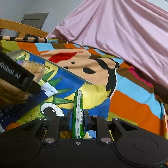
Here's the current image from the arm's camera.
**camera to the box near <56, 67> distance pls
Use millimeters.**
301 millimeters

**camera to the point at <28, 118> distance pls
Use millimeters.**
155 millimeters

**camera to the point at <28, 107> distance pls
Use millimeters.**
171 millimeters

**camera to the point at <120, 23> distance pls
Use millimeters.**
552 millimeters

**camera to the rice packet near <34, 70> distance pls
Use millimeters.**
162 millimeters

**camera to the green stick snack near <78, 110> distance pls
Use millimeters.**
132 millimeters

